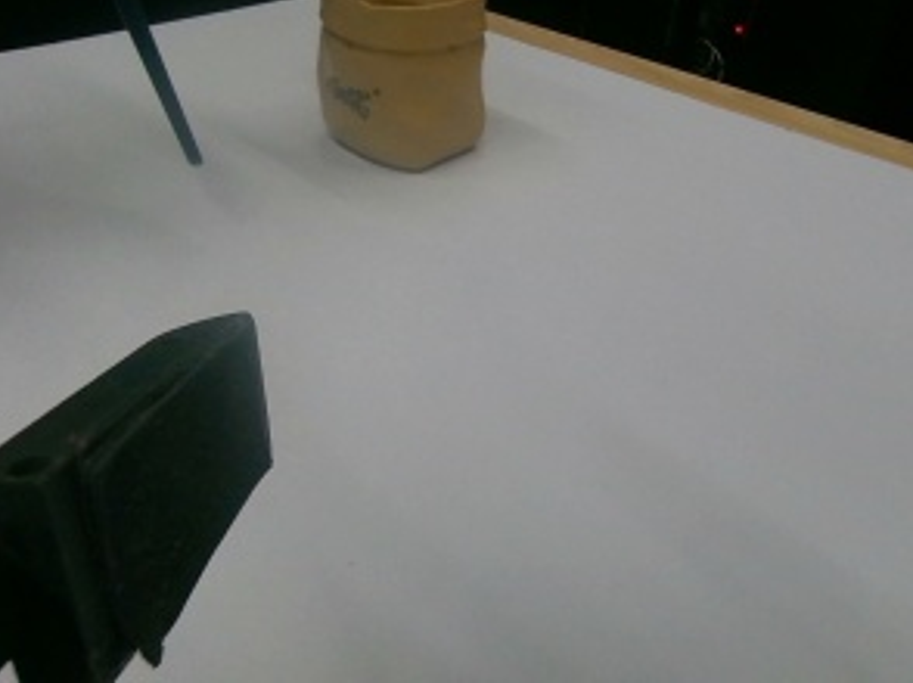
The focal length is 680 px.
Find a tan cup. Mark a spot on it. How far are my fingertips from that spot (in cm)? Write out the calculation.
Where the fingertips would meet: pixel (586, 349), depth: about 11.2 cm
Tan cup: pixel (405, 32), depth: about 28.5 cm
Forward = object depth - fingertip depth = 28.5 - 11.2 = 17.3 cm
Right of the fingertips: about -6.3 cm
Down from the fingertips: about -12.4 cm
Straight-line distance = sqrt(forward^2 + right^2 + down^2) = sqrt(17.3^2 + (-6.3)^2 + (-12.4)^2) = 22.2 cm
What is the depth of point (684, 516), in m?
0.18
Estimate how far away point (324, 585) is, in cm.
16.2
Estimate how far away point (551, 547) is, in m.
0.17
